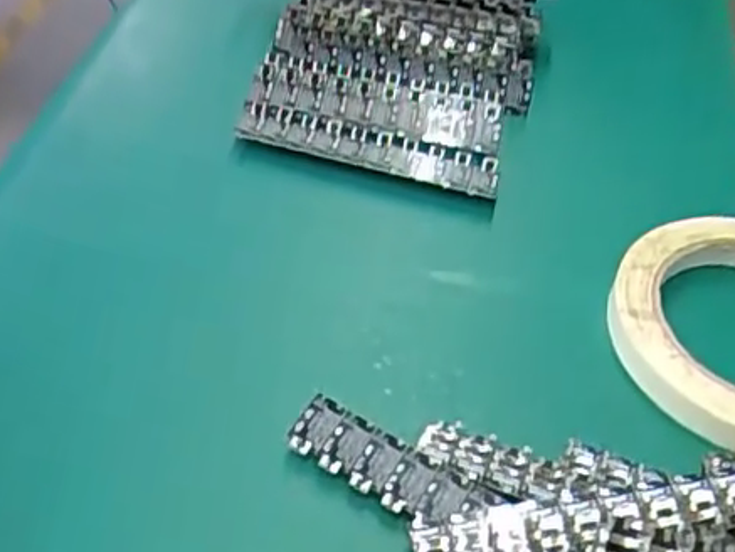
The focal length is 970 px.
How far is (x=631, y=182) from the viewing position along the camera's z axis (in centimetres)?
45.8

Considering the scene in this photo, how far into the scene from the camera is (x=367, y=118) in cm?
40.5

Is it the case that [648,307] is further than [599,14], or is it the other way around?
[599,14]

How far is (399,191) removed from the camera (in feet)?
1.27

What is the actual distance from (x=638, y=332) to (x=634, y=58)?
20.4 cm

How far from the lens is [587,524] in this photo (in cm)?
27.0

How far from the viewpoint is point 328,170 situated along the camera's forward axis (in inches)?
15.39

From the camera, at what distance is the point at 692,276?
367 millimetres

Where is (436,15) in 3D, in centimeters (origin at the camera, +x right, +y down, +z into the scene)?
(3.3, -12.3, 45.6)

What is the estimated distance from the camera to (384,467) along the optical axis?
284 mm

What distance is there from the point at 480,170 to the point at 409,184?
2.9 cm

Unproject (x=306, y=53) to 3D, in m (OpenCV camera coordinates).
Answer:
(-0.027, -0.099, 0.427)

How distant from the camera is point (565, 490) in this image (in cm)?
28.3

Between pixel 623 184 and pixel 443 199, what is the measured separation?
4.42 inches

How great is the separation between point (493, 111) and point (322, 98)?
0.07 m

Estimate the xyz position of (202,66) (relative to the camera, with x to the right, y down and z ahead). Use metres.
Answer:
(-0.075, -0.095, 0.435)

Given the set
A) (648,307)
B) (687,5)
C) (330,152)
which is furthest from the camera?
(687,5)

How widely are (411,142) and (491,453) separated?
6.13 inches

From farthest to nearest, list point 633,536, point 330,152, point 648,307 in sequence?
point 330,152
point 648,307
point 633,536

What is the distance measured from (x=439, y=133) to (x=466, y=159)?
1.8 centimetres

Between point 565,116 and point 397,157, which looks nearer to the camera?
point 397,157

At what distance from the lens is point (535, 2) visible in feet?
1.53

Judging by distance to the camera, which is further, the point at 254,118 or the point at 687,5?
the point at 687,5
